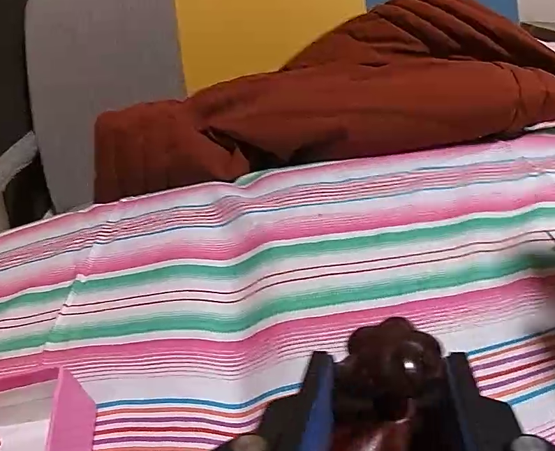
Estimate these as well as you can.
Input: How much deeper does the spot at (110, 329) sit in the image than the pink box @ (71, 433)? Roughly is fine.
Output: 8 cm.
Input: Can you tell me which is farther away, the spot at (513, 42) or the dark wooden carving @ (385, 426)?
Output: The spot at (513, 42).
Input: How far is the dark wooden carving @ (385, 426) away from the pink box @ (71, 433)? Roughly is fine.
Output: 13 cm.
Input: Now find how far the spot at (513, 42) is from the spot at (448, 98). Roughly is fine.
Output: 15 cm.
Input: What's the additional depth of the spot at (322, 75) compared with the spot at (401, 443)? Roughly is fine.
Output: 34 cm.
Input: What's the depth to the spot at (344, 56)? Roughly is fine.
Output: 53 cm.
